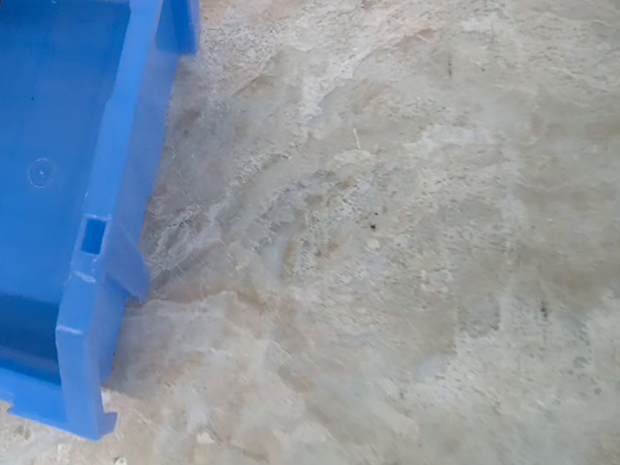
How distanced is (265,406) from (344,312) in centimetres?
5.8

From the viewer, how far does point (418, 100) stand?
12.52 inches

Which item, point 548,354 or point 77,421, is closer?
point 77,421

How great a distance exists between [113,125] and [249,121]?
0.131 m

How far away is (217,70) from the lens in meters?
0.310

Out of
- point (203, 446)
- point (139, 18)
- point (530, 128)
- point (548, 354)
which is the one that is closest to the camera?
point (139, 18)

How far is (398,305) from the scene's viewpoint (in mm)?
293

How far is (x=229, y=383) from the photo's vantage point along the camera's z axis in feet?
0.903

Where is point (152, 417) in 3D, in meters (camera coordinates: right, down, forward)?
(-0.078, 0.087, 0.267)

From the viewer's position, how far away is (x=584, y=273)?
307mm

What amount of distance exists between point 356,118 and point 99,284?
18.4 centimetres

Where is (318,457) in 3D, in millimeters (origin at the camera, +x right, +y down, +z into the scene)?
(0, 97, 274)

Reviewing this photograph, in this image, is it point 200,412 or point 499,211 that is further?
point 499,211

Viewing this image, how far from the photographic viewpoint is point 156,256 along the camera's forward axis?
284 millimetres

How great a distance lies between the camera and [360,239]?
0.298 metres

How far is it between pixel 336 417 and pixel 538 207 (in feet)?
0.446

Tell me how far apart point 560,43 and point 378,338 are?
17.3 cm

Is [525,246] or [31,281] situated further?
[525,246]

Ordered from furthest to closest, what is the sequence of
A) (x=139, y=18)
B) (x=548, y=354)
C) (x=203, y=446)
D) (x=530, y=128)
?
(x=530, y=128)
(x=548, y=354)
(x=203, y=446)
(x=139, y=18)

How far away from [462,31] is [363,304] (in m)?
0.150

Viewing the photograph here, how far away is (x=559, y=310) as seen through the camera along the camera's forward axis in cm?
30.2

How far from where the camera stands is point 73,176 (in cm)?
28.4

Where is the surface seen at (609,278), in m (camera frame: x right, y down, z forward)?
(0.126, 0.017, 0.308)
